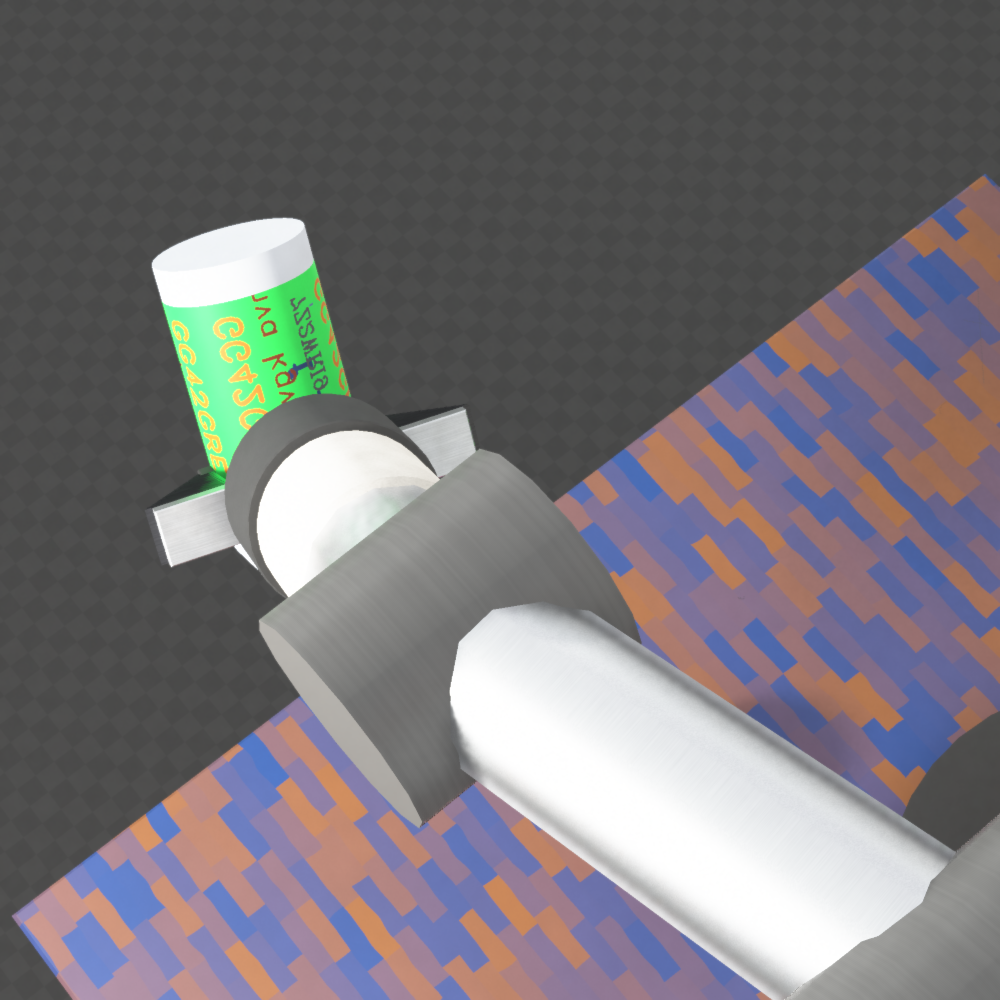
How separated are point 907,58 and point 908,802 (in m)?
1.085

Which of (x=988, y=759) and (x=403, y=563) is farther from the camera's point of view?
(x=988, y=759)

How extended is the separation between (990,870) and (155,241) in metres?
1.590

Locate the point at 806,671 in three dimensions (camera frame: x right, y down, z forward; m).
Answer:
(0.162, 0.091, 1.332)

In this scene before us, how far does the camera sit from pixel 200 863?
131.2 cm

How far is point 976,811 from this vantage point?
128.4 cm

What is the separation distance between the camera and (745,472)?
1.381 metres

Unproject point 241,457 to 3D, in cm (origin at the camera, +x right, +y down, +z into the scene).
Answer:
(-10.0, -1.6, 97.6)

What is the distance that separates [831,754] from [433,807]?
1.779ft

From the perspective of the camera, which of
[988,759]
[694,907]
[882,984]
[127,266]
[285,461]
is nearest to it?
[882,984]

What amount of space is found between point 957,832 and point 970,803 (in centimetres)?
1.7

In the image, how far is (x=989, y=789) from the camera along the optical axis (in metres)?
1.287

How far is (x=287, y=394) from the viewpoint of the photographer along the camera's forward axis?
1.021 m

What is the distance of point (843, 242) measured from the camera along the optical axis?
7.011ft

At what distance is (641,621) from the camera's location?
1350 mm

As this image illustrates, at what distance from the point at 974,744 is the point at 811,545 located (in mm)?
144

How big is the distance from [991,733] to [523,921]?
0.258 m

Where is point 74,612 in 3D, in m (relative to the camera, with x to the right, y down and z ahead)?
(-0.345, 0.091, 2.046)

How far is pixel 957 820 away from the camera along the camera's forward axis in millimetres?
1281

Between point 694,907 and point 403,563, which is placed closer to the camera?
point 694,907

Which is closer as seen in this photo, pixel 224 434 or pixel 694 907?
pixel 694 907

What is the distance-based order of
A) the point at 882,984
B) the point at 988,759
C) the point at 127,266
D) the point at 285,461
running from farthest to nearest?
the point at 127,266 → the point at 988,759 → the point at 285,461 → the point at 882,984

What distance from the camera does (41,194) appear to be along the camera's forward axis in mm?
2211
